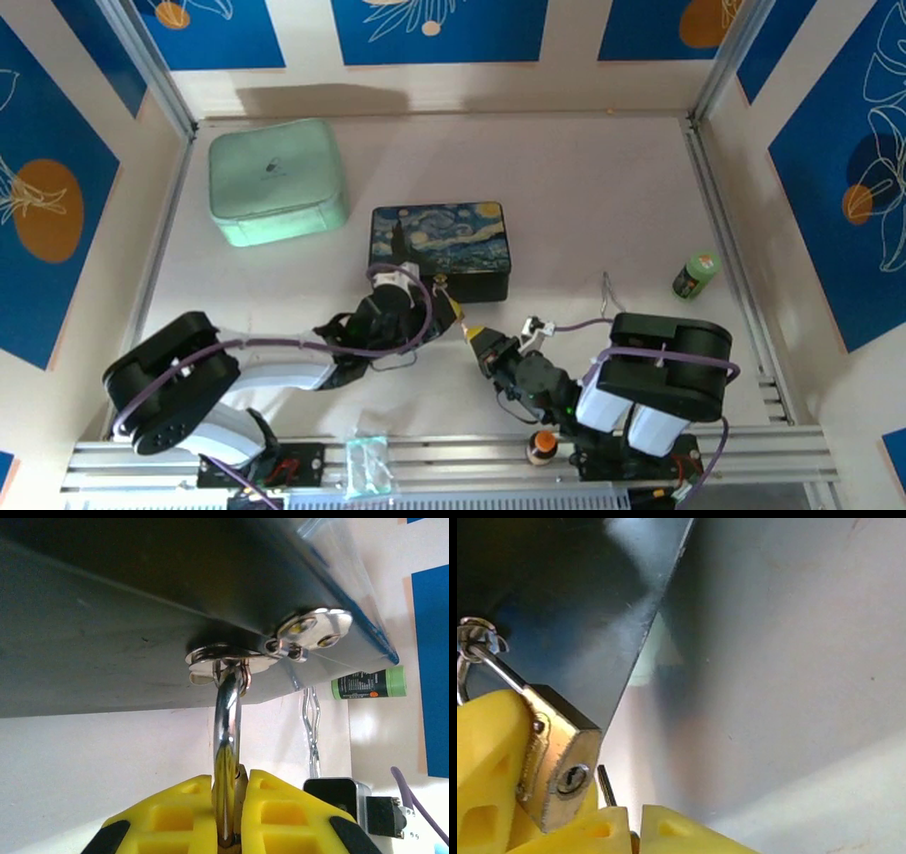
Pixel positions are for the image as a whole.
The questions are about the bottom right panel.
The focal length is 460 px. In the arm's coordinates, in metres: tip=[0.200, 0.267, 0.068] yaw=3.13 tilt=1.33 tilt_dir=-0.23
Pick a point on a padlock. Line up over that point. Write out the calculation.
Padlock: pixel (557, 756)
Going straight down, the gripper lands at: (881, 797)
Error right in the picture ≈ -0.024 m
Error up in the picture ≈ 0.009 m
Picture right, in the arm's axes = (cos(yaw), sin(yaw)) = (cos(3.13), sin(3.13)) = (-1.000, 0.012)
Picture up, in the arm's axes = (-sin(yaw), cos(yaw)) = (-0.012, -1.000)
Move = error right · picture right + error up · picture up = -0.024 · (-1.000, 0.012) + 0.009 · (-0.012, -1.000) = (0.024, -0.009) m
New position = tip + move = (0.200, 0.267) + (0.024, -0.009) = (0.224, 0.258) m
Distance to move = √(0.024² + (-0.009)²) = 0.026 m
Lined up to begin with (within 0.02 m)? 0.026 ≥ 0.02, so no
